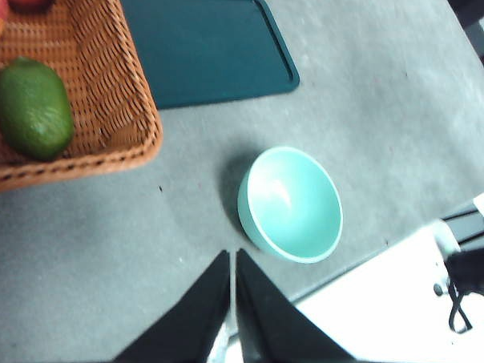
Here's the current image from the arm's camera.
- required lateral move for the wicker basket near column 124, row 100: left
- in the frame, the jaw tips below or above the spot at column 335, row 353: above
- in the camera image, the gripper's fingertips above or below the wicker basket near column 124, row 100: below
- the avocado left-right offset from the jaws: left by 146 mm
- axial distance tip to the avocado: 159 mm
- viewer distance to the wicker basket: 325 mm
